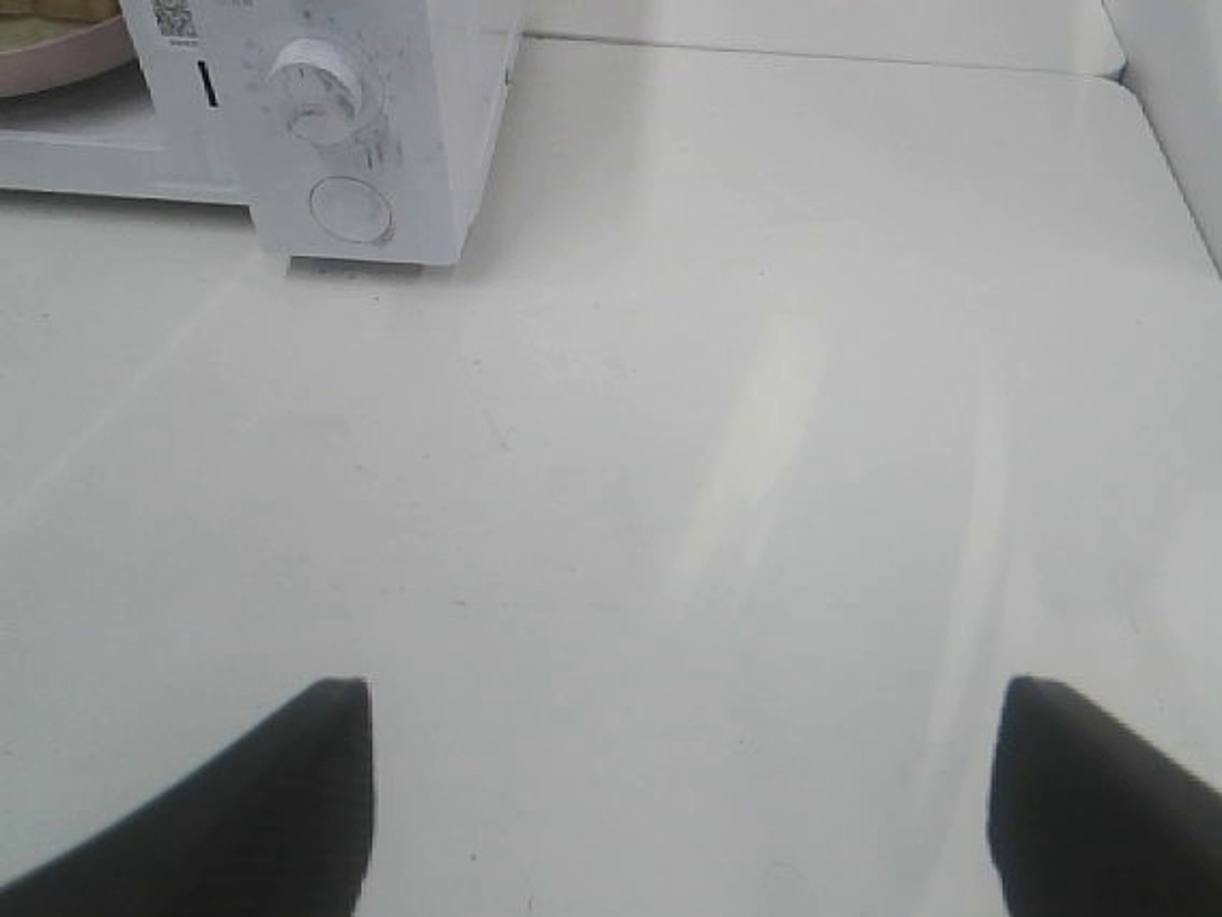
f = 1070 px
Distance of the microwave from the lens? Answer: 43.2 centimetres.
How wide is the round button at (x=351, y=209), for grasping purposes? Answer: 3.6 centimetres.
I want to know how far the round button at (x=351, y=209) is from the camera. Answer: 48.7 centimetres.
